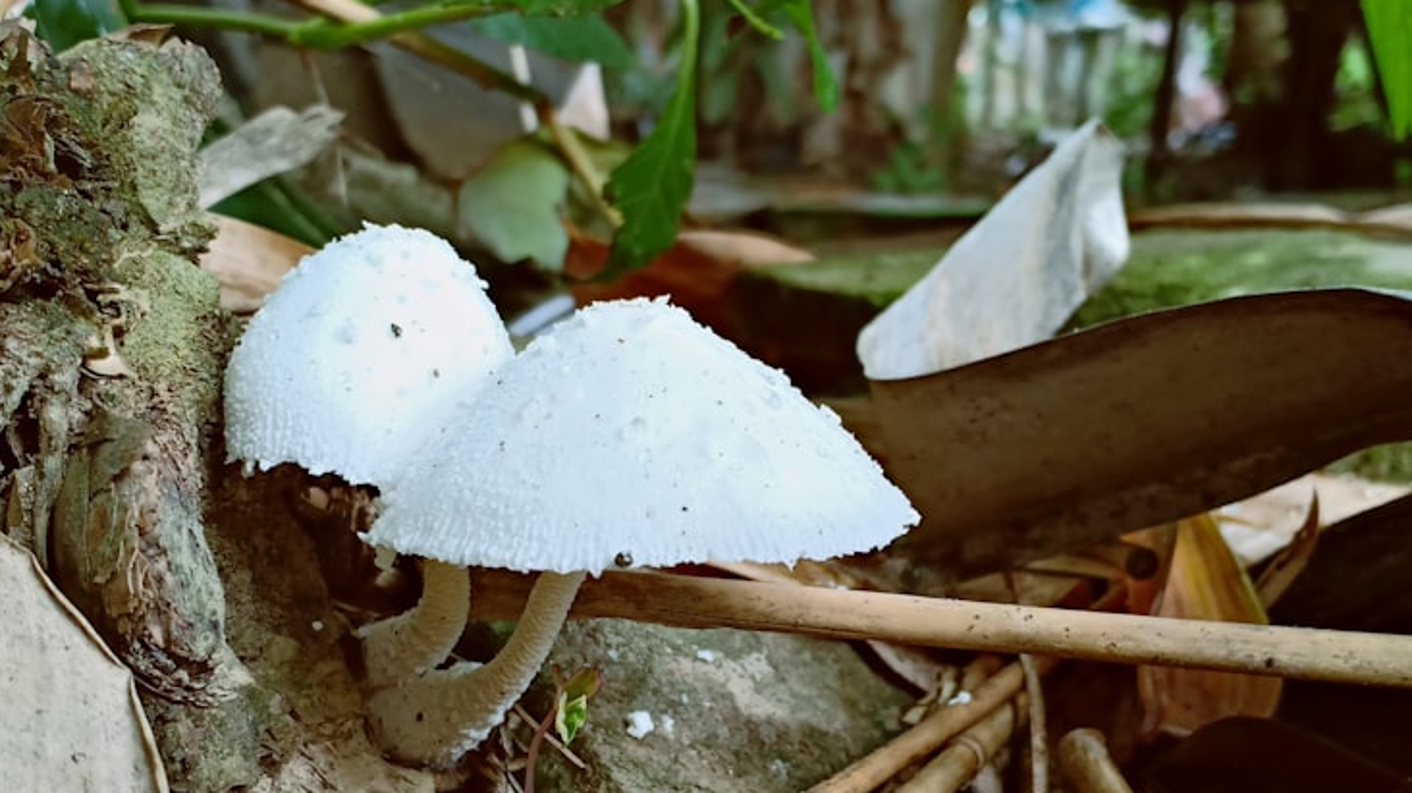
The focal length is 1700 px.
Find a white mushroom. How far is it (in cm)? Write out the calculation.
Pixel: (604, 498)
Edge pixels: (365, 633), (801, 394)
Size in pixels = sqrt((801 - 365)^2 + (633 - 394)^2) = 497 px
True size: about 4.4 cm
Distance from the camera = focal length * true size / size in pixels = 1700 * 4.4 / 497 = 15.1 cm
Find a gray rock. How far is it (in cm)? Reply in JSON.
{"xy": [699, 768], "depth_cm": 18.2}
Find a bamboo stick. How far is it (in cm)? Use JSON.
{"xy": [876, 766], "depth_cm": 18.2}
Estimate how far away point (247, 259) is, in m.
0.204
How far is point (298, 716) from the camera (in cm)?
17.4
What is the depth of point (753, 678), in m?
0.194
